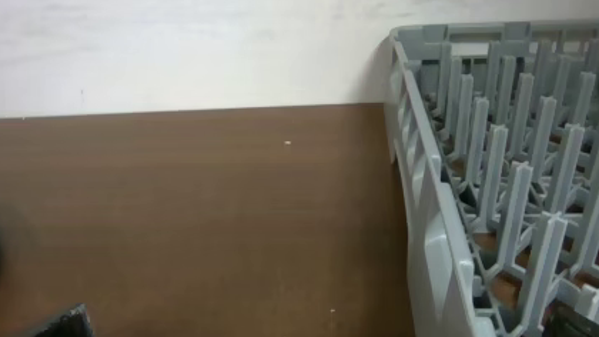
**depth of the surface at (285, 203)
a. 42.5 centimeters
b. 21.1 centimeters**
a.

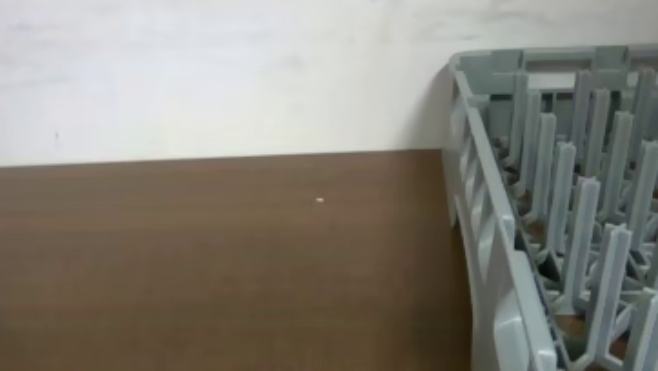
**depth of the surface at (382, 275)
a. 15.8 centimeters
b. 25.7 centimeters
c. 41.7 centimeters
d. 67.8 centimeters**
c.

